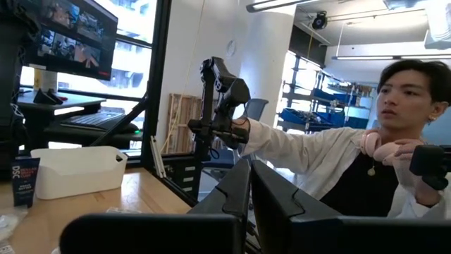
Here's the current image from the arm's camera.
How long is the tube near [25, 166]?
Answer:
3.8 in
